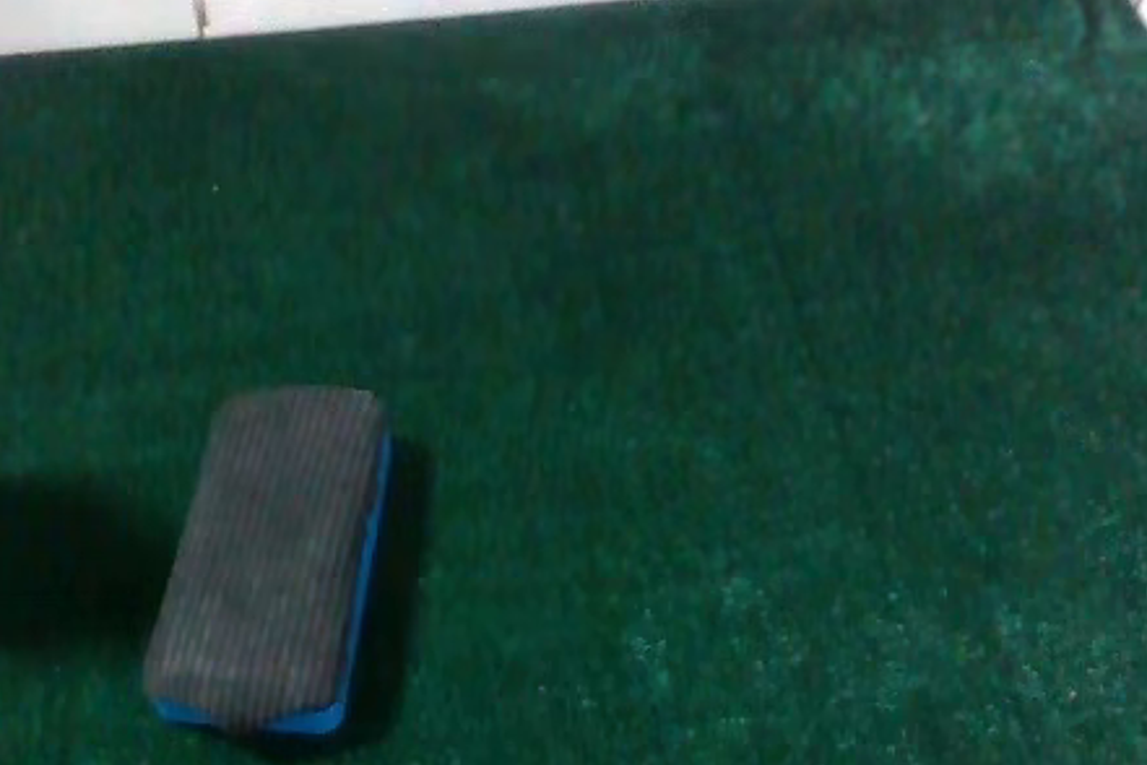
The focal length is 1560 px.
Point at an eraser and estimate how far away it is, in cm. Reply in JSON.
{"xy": [256, 638], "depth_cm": 43.4}
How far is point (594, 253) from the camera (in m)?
0.56
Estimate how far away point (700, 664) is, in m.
0.46
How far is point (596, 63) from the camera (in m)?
0.62
